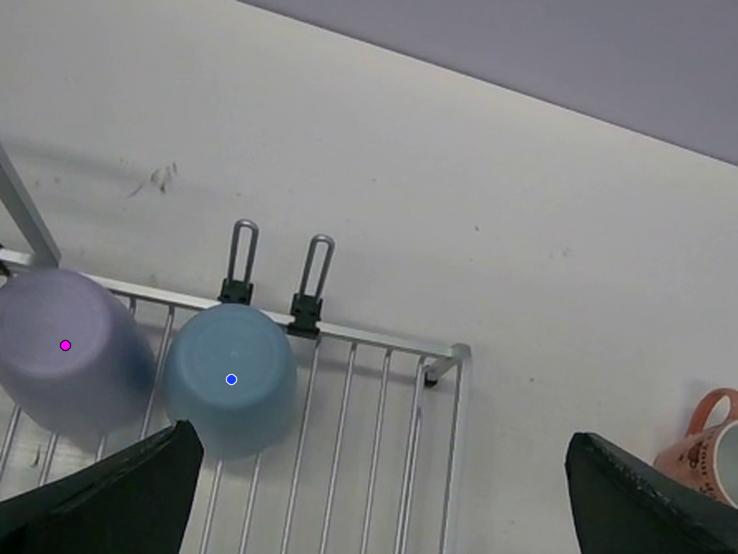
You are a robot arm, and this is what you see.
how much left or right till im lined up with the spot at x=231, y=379 Left: 7.7 centimetres.
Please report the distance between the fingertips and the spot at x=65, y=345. 20.2 centimetres.
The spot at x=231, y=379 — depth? 30.3 centimetres.
